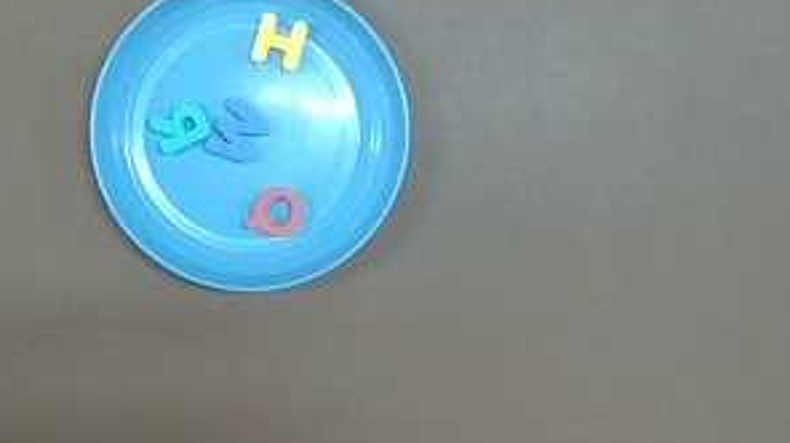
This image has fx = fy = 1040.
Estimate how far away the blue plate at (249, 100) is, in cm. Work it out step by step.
Actual size ~ 19.7 cm
Opposite edges: (92, 132), (409, 132)
Apparent size = 409 - 92 = 317 px
Depth = focal length * actual size / apparent size = 1040 * 19.7 / 317 = 64.6 cm
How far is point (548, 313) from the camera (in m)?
0.67
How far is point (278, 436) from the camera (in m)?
0.68
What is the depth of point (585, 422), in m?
0.68
